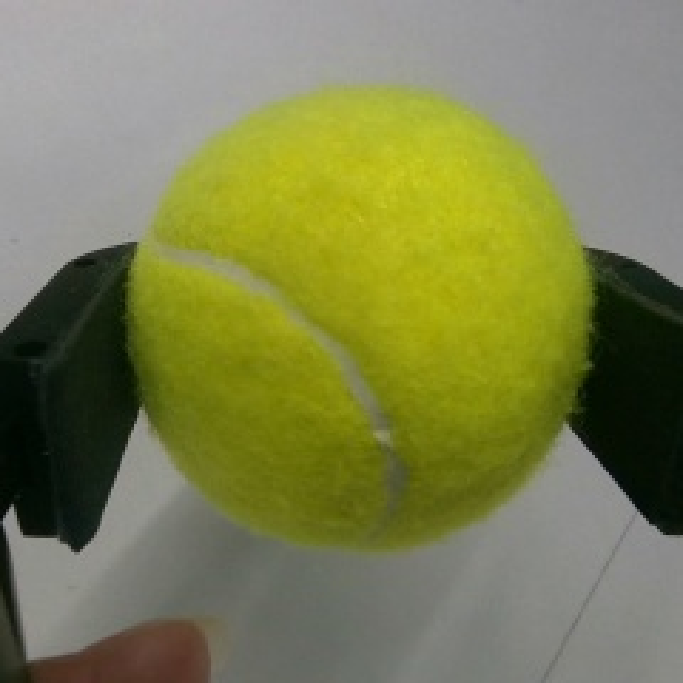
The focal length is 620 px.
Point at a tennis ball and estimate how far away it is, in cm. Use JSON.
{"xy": [359, 286], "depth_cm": 7.5}
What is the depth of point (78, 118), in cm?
20.9
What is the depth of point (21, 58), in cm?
21.8
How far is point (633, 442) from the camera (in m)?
0.090
